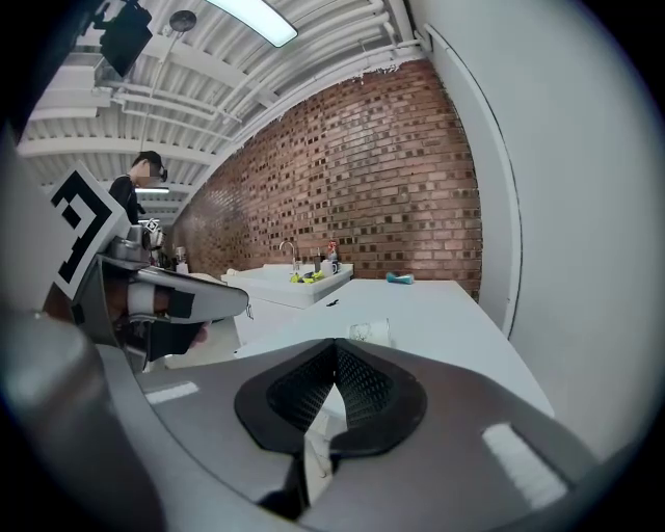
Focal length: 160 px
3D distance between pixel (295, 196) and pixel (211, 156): 8.8 feet
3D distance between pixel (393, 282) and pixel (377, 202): 1.8 feet
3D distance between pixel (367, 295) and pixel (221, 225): 8.2 feet
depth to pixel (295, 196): 4.3 feet
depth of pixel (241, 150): 5.6 feet
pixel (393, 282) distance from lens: 2.6 feet
